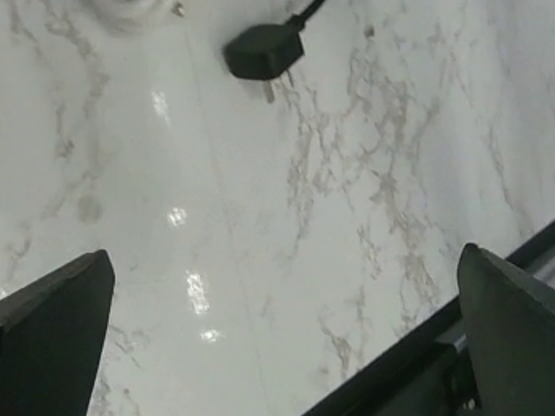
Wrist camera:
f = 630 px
camera depth of the spot at pixel <283, 165> (centimeters)	38.7
the spot at pixel <139, 28> distance from lens (centimeters)	31.3
depth at the spot at pixel <424, 180> (centimeters)	49.4
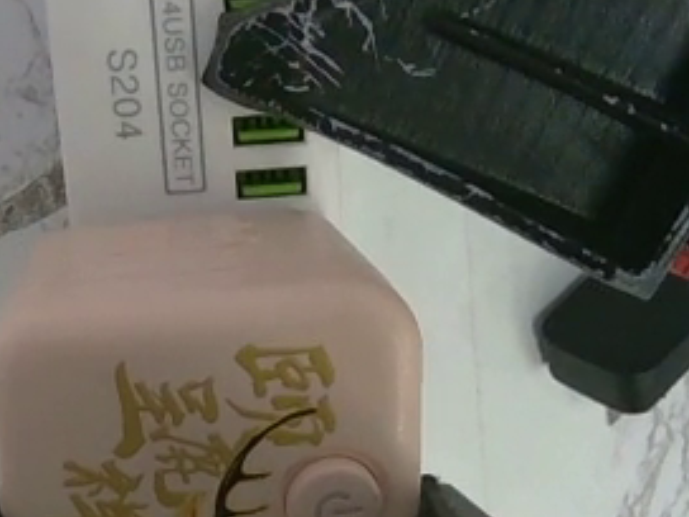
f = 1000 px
camera depth of the spot at pixel <350, 36> (centimeters)	16.7
the spot at pixel <168, 6> distance from lens (centimeters)	17.3
depth at the spot at pixel <292, 11> (centimeters)	16.6
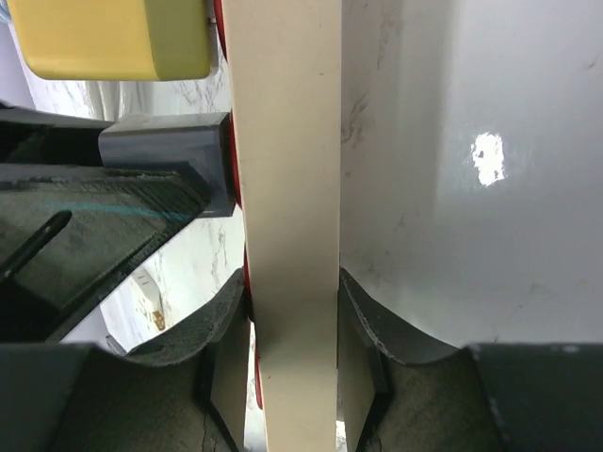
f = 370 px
camera depth of the spot at pixel <118, 230> (centimeters)	10.1
the spot at pixel <72, 298> distance from lens (centimeters)	11.1
depth at the spot at pixel <279, 34> (centimeters)	9.2
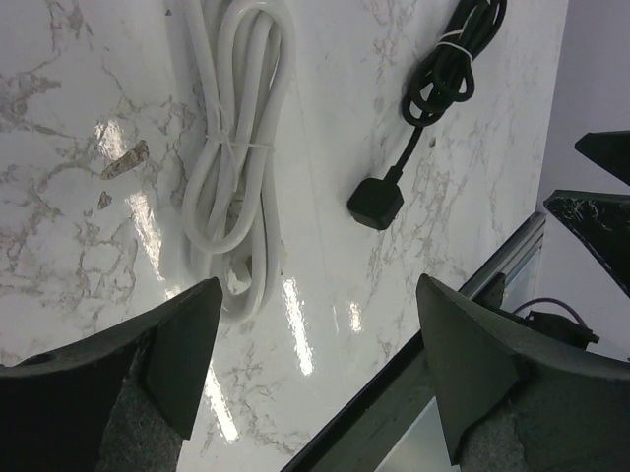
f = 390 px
camera depth of the spot at pixel <363, 334> (centimeters)	38.1
the spot at pixel <601, 362> distance from lens (centimeters)	6.9
depth at the spot at pixel <160, 289> (centimeters)	21.3
